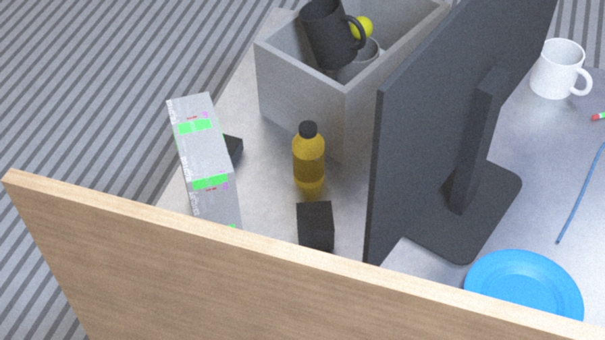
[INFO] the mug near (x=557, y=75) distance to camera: 49.3 in
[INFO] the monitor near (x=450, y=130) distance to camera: 35.7 in
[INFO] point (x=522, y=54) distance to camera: 42.1 in
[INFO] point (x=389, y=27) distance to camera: 52.6 in
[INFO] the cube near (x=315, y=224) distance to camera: 41.2 in
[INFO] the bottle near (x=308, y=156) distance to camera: 43.3 in
